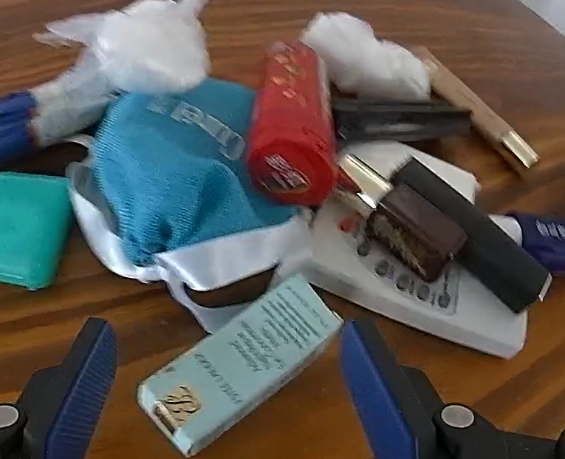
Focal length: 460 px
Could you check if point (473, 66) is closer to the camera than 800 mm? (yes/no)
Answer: yes
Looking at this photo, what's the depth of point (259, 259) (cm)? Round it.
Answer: 14 cm
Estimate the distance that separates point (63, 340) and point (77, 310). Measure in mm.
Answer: 14 mm
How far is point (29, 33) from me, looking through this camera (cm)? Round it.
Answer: 26 cm
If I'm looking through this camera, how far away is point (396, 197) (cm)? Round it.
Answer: 17 cm
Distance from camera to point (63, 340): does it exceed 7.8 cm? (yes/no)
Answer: yes
